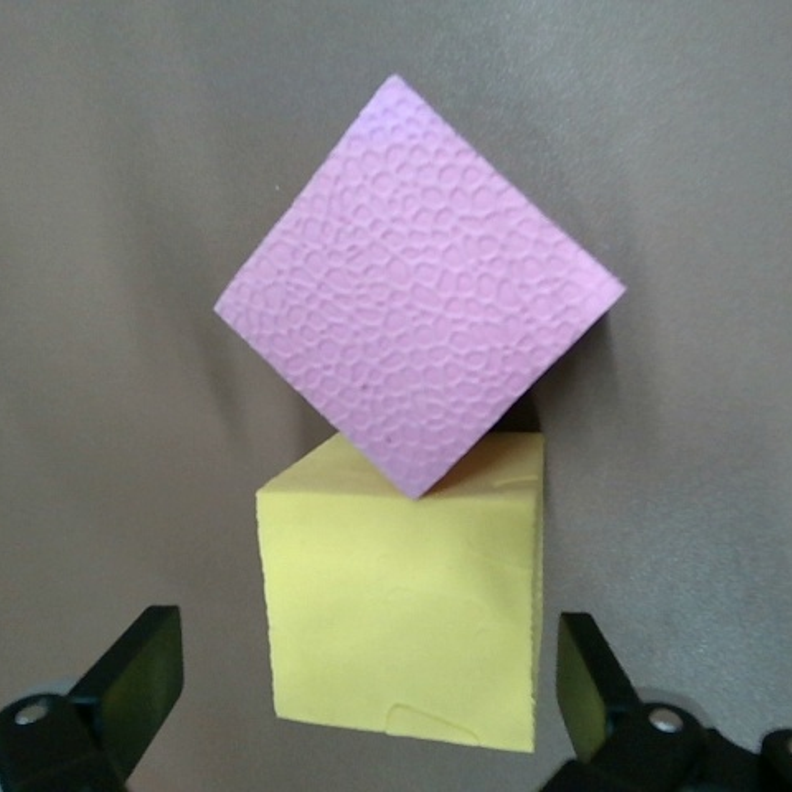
Input: What direction should the gripper shift laterally to get closer to the pink block @ x=411, y=296?
Output: right
Input: Is the yellow block @ x=403, y=603 past the 5cm mark from the gripper's fingertips when measured in a straight line? (Y/N)
Output: N.
Input: Which direction in the image, down or up, should the pink block @ x=411, y=296 be moved toward the yellow block @ x=403, y=603?
Output: down
